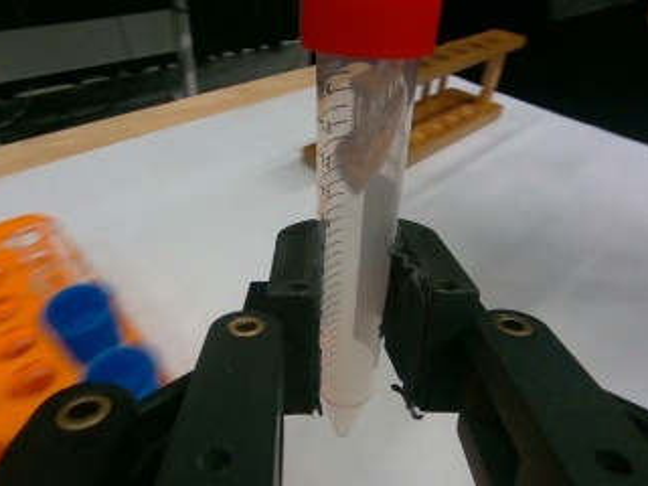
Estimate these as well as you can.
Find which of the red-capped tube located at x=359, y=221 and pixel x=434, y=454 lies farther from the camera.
pixel x=434, y=454
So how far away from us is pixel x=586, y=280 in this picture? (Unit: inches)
11.8 in
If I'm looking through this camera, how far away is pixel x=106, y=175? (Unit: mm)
354 mm
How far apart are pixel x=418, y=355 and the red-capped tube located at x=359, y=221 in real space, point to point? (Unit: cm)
2.6 cm
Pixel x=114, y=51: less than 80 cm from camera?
nope
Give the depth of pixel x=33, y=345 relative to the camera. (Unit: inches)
6.8 in
